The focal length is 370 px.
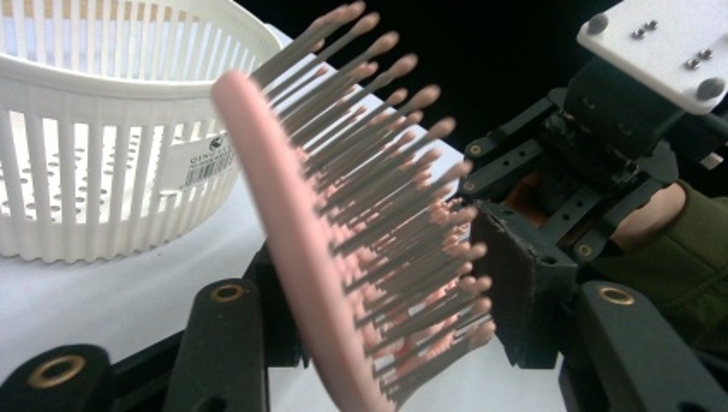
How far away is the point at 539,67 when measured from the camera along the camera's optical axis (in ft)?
3.327

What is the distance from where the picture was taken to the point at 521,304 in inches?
3.09

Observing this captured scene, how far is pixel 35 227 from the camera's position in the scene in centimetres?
14.8

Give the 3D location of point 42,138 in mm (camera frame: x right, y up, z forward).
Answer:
(-106, 23, 122)

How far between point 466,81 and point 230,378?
3.665 feet

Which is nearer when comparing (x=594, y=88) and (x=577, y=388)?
(x=577, y=388)

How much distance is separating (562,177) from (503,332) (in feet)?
0.442

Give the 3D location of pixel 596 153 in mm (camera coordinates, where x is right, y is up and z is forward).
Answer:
(110, 25, 175)

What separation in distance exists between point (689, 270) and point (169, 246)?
30.7cm

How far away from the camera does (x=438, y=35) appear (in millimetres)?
1014

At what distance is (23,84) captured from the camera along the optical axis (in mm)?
109

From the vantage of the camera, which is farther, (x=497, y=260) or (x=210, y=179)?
(x=210, y=179)

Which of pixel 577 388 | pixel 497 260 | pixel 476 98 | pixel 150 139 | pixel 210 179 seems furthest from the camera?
pixel 476 98

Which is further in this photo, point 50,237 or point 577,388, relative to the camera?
point 50,237

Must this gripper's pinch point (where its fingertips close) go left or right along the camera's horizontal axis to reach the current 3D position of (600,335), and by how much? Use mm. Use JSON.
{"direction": "right", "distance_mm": 28}

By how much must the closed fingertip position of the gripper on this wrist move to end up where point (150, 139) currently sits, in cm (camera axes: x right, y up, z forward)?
(-9.1, 3.3, 2.7)

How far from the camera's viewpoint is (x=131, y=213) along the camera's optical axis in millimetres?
163

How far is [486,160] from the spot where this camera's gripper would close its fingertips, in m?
0.105

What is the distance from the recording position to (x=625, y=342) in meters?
0.056

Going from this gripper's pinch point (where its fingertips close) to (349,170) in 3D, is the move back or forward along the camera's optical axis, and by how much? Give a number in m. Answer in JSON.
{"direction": "back", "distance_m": 0.040}

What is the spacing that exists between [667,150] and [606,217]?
4.5cm

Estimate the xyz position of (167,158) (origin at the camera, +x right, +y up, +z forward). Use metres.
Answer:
(-0.082, 0.020, 0.154)

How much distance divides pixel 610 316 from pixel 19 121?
0.179m

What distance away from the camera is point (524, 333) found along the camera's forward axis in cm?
7.8

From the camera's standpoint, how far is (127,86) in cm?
12.0

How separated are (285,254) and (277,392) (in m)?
0.136

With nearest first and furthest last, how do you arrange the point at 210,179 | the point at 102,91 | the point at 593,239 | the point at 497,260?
the point at 497,260 < the point at 102,91 < the point at 593,239 < the point at 210,179
